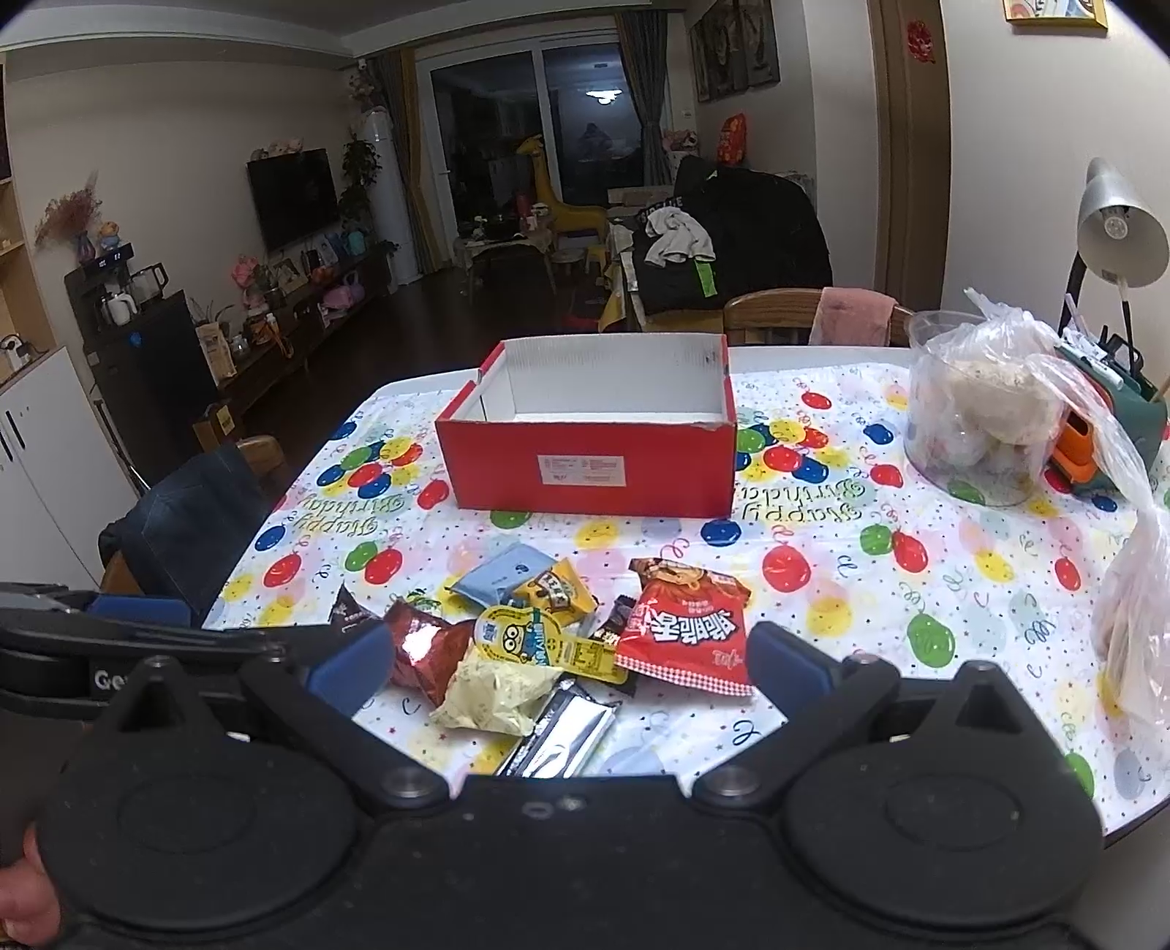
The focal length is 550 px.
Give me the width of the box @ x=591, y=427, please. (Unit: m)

0.275 meters

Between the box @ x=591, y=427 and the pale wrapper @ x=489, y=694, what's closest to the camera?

The pale wrapper

